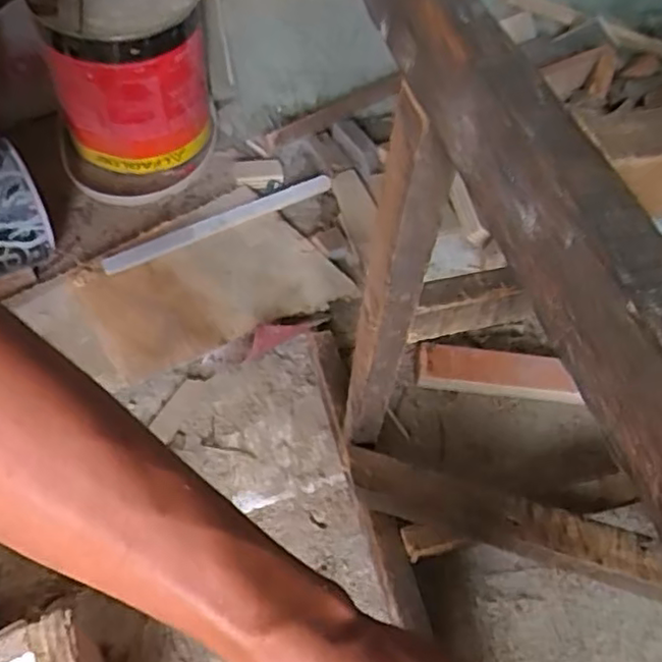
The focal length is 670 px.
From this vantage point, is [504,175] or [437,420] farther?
[437,420]

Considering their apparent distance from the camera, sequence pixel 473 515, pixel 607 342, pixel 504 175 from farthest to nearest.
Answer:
pixel 473 515, pixel 504 175, pixel 607 342

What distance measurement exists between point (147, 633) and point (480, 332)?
35.0 cm

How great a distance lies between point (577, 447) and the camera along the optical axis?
53.7 cm

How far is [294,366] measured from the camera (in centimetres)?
56.8

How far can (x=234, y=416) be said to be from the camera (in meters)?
0.539

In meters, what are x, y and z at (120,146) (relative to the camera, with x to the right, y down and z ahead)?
(-0.207, -0.182, 0.660)

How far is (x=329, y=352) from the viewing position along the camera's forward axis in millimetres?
542

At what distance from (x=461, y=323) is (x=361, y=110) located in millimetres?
425

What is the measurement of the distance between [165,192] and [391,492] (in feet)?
1.269

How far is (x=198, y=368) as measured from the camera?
21.74 inches

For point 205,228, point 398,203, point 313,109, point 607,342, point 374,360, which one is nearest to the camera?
point 607,342

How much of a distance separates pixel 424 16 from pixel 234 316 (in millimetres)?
378

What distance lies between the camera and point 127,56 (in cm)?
57.8

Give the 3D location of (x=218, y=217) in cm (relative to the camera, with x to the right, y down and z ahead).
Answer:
(-10.7, -10.8, 63.9)

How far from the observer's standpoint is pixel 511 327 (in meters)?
0.596

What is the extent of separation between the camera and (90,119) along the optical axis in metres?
0.641

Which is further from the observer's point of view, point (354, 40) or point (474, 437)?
point (354, 40)

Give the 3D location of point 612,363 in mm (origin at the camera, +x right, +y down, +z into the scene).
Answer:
(68, 8, 163)

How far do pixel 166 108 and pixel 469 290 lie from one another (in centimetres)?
40.4

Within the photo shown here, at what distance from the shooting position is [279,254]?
0.618 meters

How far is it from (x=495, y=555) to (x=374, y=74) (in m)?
0.488

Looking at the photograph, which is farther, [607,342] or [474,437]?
[474,437]
